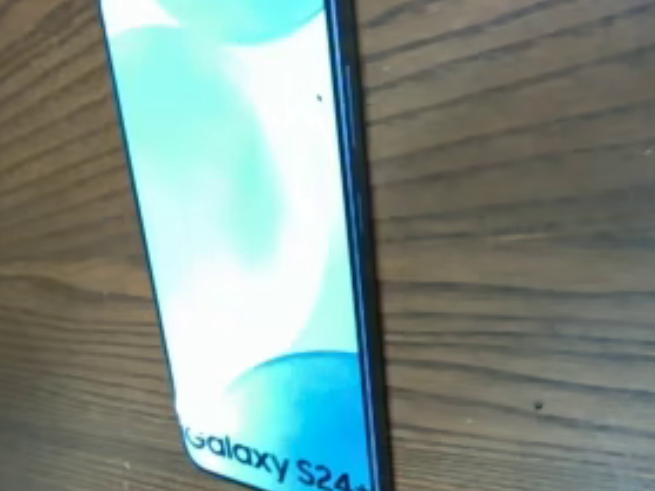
(1) How far back from the lens is the spot at (538, 113) (cm)? Answer in a sentence.
Solution: It's roughly 16.5 centimeters from the lens.
(2) Quick one: depth of the spot at (620, 254) (cm)? Answer in a sentence.
Solution: It's 16.5 centimeters away.
(3) Is the spot at (26, 27) at a shallower depth than the spot at (172, 36)?
Solution: No.
